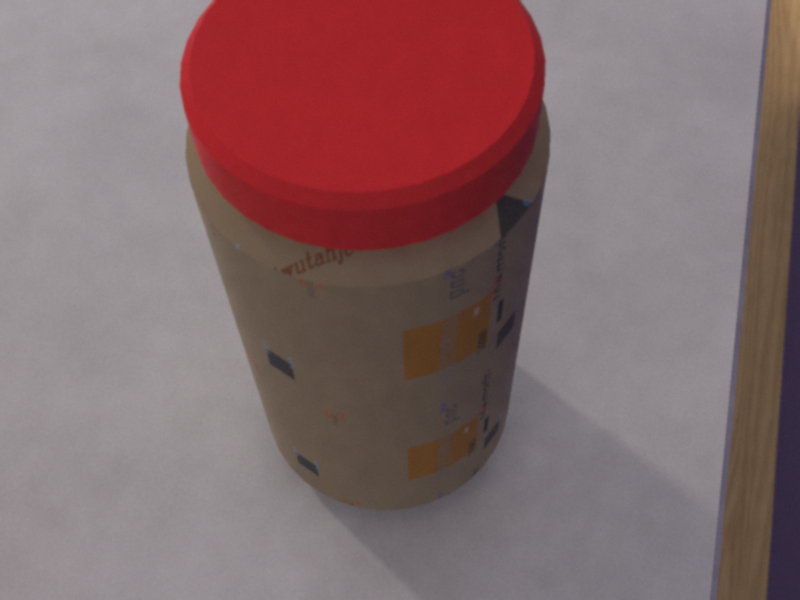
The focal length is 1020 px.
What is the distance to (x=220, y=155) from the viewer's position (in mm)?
161

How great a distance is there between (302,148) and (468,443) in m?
0.11

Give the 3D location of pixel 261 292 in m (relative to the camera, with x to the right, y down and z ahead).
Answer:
(-0.025, -0.001, 0.184)

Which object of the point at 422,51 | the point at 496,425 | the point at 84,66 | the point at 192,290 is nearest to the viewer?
the point at 422,51

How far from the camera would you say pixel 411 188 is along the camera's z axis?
156 millimetres

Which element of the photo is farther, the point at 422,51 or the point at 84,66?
the point at 84,66

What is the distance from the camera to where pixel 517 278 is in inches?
7.75

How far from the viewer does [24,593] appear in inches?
10.33

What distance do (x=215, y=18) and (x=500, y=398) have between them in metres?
0.11

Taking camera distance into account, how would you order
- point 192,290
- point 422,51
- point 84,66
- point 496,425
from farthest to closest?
point 84,66 > point 192,290 > point 496,425 > point 422,51

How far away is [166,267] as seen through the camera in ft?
1.02

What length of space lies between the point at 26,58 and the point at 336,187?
245 mm

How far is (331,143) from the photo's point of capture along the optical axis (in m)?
0.16

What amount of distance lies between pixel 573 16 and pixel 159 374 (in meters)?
0.19

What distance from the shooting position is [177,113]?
13.54 inches

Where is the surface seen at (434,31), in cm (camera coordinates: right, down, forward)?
(0.6, -4.5, 17.2)

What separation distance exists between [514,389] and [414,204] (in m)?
0.14

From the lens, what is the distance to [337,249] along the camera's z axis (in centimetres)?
16.9

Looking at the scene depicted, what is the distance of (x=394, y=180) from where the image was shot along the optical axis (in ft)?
0.51

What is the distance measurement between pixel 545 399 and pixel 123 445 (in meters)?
0.12

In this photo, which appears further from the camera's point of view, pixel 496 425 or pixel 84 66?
pixel 84 66

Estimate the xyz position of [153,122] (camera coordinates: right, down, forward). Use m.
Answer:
(-0.082, -0.059, 0.342)
